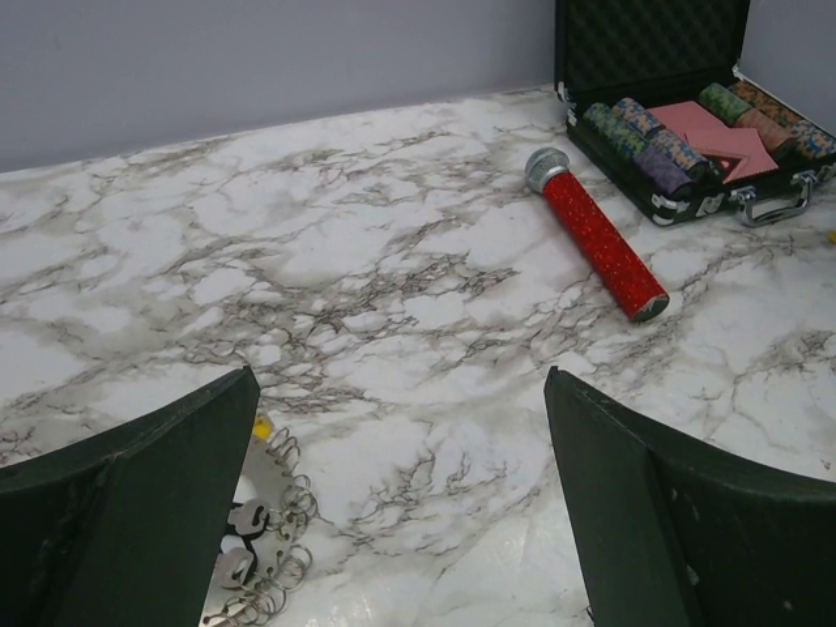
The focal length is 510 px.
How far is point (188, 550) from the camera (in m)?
0.107
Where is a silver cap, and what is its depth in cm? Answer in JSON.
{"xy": [550, 162], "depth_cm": 56.3}
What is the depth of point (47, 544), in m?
0.067
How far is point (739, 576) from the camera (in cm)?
6.1
